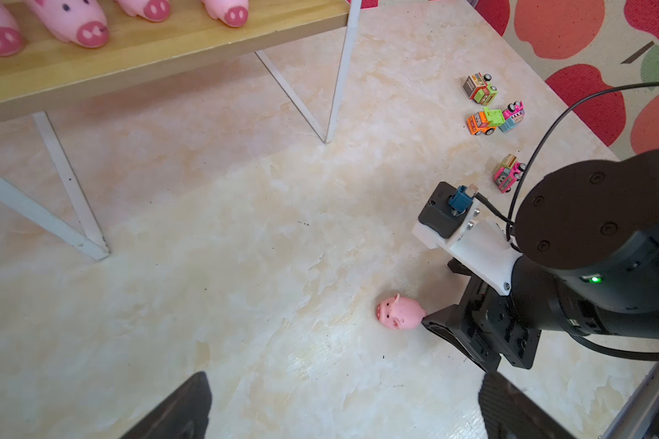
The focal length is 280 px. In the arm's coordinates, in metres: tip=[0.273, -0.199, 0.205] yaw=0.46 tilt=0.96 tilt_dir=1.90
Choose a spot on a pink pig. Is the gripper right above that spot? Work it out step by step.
Pink pig: pixel (64, 5)
Where the gripper would land: (307, 382)
Error right in the picture ≈ -0.158 m
Error up in the picture ≈ 0.177 m
Picture right, in the arm's axes = (cos(yaw), sin(yaw)) = (cos(0.46), sin(0.46)) = (0.896, 0.444)
Picture up, in the arm's axes = (-sin(yaw), cos(yaw)) = (-0.444, 0.896)
Move = error right × picture right + error up × picture up = -0.158 × (0.896, 0.444) + 0.177 × (-0.444, 0.896) = (-0.220, 0.088) m
New position = tip + move = (0.273, -0.199) + (-0.220, 0.088) = (0.053, -0.111) m
Distance to move = √((-0.220)² + 0.088²) = 0.237 m
Lined up (within 0.02 m)? 0.237 ≥ 0.02, so no
